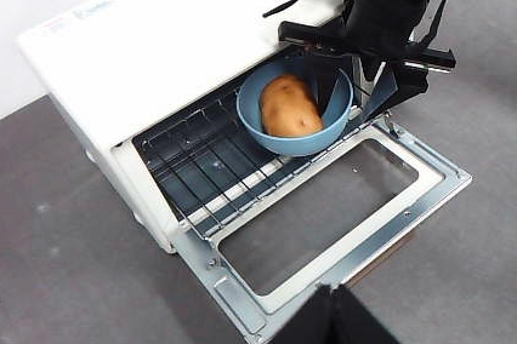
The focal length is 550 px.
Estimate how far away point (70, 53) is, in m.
0.519
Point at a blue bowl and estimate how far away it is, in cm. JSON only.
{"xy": [335, 118], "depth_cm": 57.7}
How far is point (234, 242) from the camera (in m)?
0.622
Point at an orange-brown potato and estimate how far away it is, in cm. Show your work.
Location: (289, 109)
Edge pixels: (262, 116), (312, 99)
Span in pixels = sqrt((312 - 262)**2 + (116 - 99)**2) = 53 px
True span ~ 5.4 cm
Distance from the camera = focal length * true span / span in pixels = 550 * 5.4 / 53 = 56.0 cm
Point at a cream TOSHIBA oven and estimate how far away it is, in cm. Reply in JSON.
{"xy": [143, 67], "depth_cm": 49.9}
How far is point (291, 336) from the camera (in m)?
0.102
